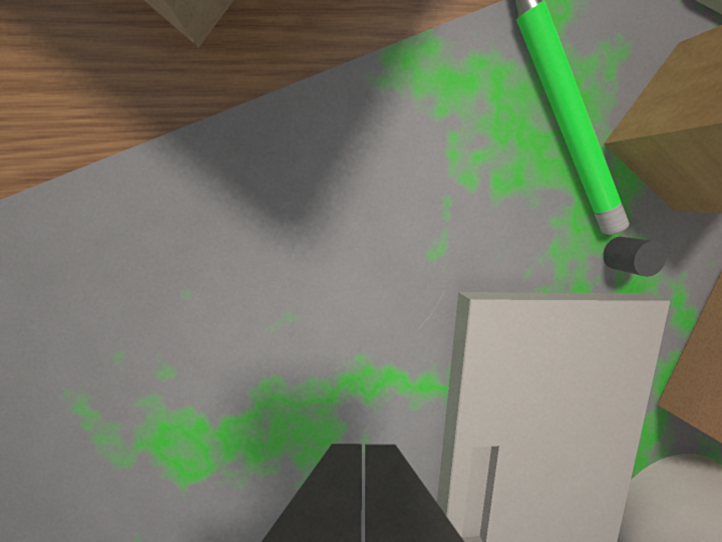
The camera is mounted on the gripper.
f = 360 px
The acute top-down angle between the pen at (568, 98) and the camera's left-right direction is 59°.
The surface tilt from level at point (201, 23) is 90°.
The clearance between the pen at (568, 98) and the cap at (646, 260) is 5 millimetres.
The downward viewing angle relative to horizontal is 76°.
